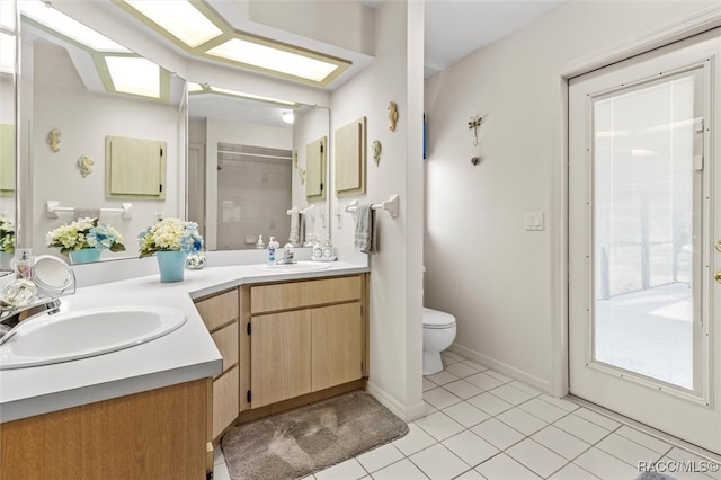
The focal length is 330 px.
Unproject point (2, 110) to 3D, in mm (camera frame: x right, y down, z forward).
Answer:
(-1191, -429, 1105)

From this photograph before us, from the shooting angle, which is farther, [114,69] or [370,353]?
[370,353]

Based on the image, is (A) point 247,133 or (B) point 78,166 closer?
(B) point 78,166

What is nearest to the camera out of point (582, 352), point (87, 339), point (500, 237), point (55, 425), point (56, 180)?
point (55, 425)

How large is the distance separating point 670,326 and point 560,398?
0.75 meters

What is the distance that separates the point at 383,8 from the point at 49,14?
5.44 feet

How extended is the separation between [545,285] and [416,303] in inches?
36.1

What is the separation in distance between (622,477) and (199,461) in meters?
1.75

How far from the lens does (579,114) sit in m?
2.03

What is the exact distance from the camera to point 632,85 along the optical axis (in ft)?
5.91

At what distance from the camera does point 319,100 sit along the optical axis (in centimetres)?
263

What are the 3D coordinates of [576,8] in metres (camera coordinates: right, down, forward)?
(1.28, -1.37, 1.96)

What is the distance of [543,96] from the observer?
84.4 inches

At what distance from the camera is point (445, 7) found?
2100 mm

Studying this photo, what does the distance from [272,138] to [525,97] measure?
1.80 m

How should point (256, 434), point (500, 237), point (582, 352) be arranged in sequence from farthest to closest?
1. point (500, 237)
2. point (582, 352)
3. point (256, 434)

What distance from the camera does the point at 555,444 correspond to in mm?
1659

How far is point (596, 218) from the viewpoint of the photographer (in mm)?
1983

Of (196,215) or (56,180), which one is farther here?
(196,215)

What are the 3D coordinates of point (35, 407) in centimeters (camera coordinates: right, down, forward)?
(-50, 26, 51)

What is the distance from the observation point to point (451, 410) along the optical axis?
197cm

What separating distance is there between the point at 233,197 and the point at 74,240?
3.17 ft

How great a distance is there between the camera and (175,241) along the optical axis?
1.62m
